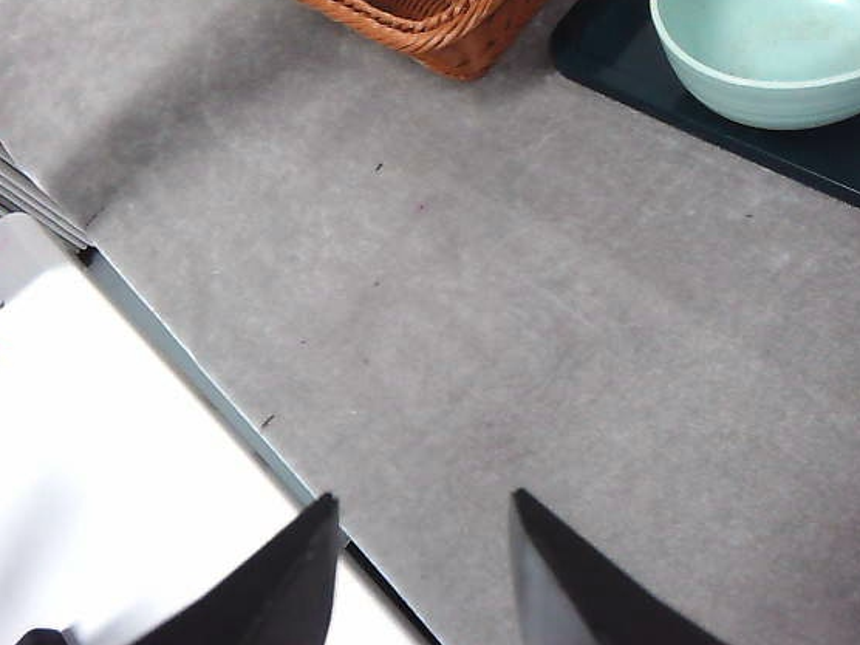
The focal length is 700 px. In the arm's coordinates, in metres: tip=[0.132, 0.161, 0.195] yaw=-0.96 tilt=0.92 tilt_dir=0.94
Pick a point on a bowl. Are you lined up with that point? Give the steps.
Bowl: at (781, 54)
Going straight down, the gripper lands at: (600, 625)
Error right in the image ≈ 0.114 m
Error up in the image ≈ 0.246 m
Image right, in the arm's axes = (cos(yaw), sin(yaw)) = (cos(-0.96), sin(-0.96)) = (0.574, -0.819)
Image up, in the arm's axes = (-sin(yaw), cos(yaw)) = (0.819, 0.574)
Move = error right · image right + error up · image up = 0.114 · (0.574, -0.819) + 0.246 · (0.819, 0.574) = (0.267, 0.048) m
Goal = tip + move = (0.132, 0.161) + (0.267, 0.048) = (0.399, 0.209) m
Length of the move = √(0.267² + 0.048²) = 0.271 m
Lined up (within 0.02 m)? 0.271 ≥ 0.02, so no
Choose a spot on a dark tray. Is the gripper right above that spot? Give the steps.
Dark tray: at (605, 44)
Going straight down, the gripper lands at: (600, 625)
Error right in the image ≈ 0.036 m
Error up in the image ≈ 0.285 m
Image right, in the arm's axes = (cos(yaw), sin(yaw)) = (cos(-0.96), sin(-0.96)) = (0.574, -0.819)
Image up, in the arm's axes = (-sin(yaw), cos(yaw)) = (0.819, 0.574)
Move = error right · image right + error up · image up = 0.036 · (0.574, -0.819) + 0.285 · (0.819, 0.574) = (0.254, 0.134) m
Goal = tip + move = (0.132, 0.161) + (0.254, 0.134) = (0.386, 0.295) m
Length of the move = √(0.254² + 0.134²) = 0.287 m
Lined up (within 0.02 m)? 0.287 ≥ 0.02, so no
